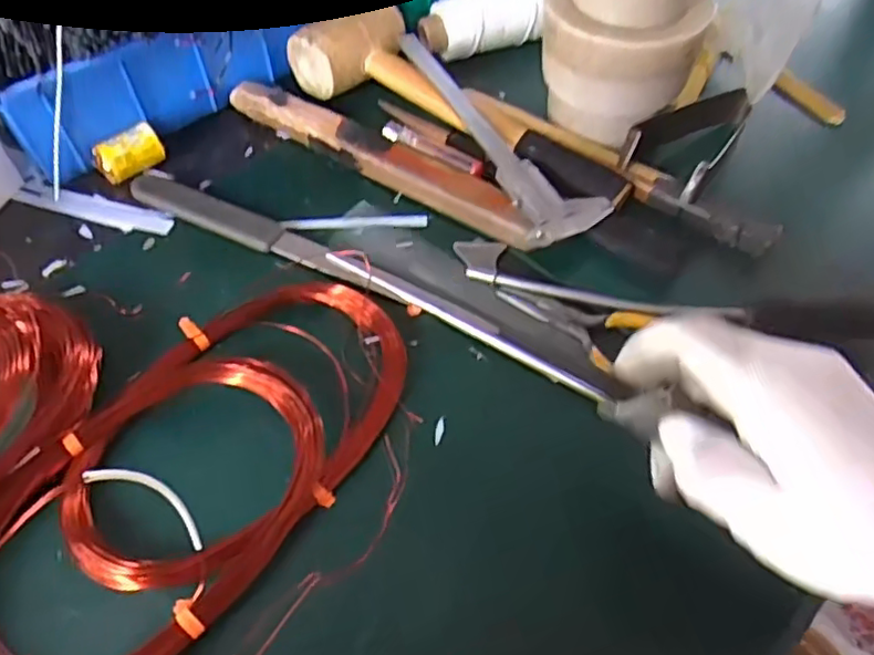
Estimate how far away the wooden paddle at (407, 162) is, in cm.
49.9
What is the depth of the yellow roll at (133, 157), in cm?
50.6
